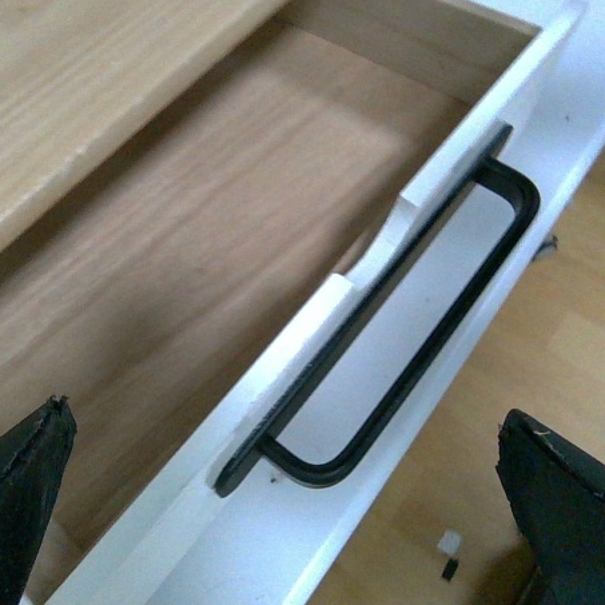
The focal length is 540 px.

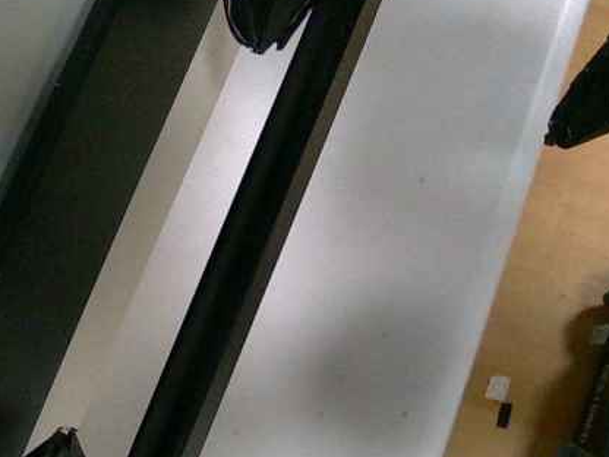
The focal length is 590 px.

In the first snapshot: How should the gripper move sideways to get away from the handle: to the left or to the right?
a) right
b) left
b) left
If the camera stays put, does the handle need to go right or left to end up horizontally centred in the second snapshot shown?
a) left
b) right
b) right
